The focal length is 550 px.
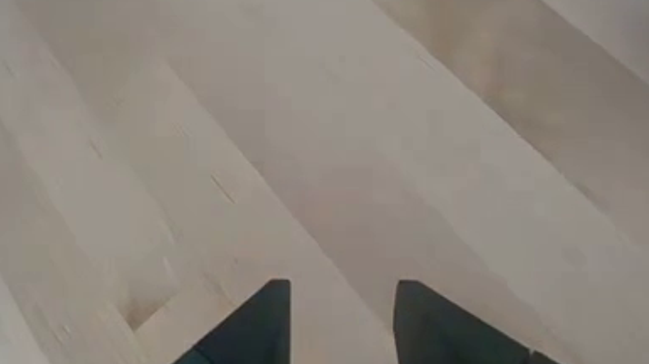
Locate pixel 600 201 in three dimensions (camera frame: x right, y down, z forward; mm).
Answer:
(106, 8, 216)

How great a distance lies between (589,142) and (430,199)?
0.213 ft

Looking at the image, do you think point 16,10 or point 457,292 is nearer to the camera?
point 457,292

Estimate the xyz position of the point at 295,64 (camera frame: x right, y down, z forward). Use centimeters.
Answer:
(-1.4, -5.5, 26.5)

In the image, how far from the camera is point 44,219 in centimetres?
27.7

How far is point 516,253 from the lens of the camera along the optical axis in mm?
218

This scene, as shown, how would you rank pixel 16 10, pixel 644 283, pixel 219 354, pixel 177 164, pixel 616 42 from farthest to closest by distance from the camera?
1. pixel 16 10
2. pixel 177 164
3. pixel 616 42
4. pixel 644 283
5. pixel 219 354

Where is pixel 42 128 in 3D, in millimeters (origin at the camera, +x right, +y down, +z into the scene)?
(-155, -29, 293)

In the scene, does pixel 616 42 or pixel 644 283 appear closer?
pixel 644 283

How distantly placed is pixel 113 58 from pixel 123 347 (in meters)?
0.153

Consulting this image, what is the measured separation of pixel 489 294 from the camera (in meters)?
0.216

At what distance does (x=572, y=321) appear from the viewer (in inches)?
8.14

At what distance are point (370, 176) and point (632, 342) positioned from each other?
0.118 metres

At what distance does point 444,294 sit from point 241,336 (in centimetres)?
15.6

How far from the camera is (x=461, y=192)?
23.0 centimetres

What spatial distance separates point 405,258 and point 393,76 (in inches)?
3.23

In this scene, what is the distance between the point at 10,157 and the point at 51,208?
0.044m

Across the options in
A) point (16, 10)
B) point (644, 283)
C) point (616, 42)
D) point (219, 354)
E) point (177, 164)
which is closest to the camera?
point (219, 354)

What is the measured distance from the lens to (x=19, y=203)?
0.284m

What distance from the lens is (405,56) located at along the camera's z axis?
0.253 meters

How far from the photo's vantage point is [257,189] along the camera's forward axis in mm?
252

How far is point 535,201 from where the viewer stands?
0.222 metres

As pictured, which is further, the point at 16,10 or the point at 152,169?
the point at 16,10
